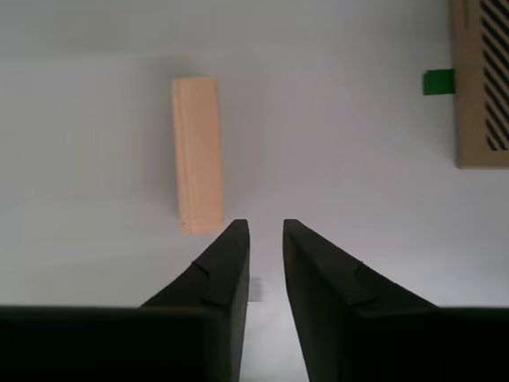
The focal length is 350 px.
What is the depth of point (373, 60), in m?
0.345
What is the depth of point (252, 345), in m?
0.341
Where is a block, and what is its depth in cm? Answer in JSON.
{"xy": [195, 93], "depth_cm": 27.1}
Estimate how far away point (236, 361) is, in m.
0.066
